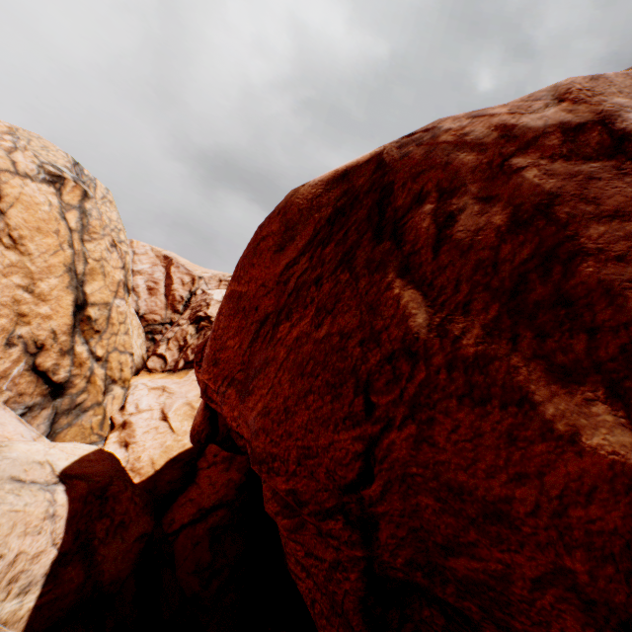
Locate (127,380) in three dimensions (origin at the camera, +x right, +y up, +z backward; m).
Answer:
(-14.27, -4.91, -23.97)

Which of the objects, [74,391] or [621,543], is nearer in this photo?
[621,543]

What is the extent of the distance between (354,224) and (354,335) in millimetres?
2127

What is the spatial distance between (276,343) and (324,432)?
1.89m

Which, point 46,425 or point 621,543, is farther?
point 46,425

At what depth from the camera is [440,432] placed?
3.80m

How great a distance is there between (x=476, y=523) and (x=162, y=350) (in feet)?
101

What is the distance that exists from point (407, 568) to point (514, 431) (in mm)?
2882

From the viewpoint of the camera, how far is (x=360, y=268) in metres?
5.03

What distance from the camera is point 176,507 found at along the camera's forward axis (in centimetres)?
2045

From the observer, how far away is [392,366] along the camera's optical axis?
14.0ft

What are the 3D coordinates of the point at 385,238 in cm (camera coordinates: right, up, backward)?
(110, 122, -498)

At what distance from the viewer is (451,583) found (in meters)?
4.21

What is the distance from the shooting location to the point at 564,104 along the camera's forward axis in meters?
4.59

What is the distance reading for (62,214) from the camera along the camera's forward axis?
1920 cm

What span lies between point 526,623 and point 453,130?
6.43 meters

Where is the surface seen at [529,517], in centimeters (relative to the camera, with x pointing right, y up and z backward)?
(209, -197, -309)

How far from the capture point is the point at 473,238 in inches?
167

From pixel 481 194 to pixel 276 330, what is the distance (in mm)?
4017

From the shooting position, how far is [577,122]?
4301 millimetres

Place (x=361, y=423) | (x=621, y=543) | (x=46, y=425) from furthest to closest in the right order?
(x=46, y=425) → (x=361, y=423) → (x=621, y=543)

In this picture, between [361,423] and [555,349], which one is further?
[361,423]

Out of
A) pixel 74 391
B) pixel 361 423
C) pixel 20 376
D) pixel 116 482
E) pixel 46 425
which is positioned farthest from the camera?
pixel 74 391
